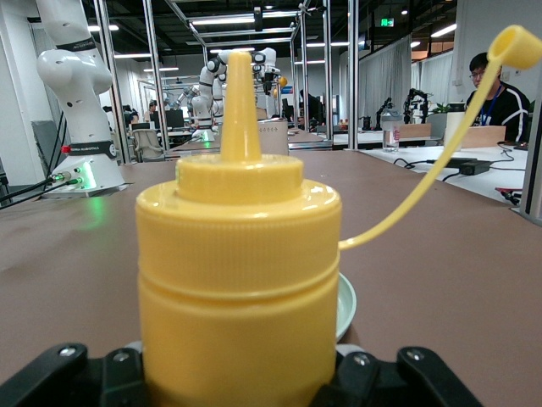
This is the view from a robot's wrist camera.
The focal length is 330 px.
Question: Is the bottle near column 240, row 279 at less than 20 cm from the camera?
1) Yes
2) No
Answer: 1

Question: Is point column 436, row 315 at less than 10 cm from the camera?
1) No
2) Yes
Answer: 1

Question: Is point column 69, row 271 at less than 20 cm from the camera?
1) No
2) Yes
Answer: 1

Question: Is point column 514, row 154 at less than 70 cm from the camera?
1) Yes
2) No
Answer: 2

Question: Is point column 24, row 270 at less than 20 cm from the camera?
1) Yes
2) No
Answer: 2

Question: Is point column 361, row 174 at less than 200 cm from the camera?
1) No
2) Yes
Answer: 2

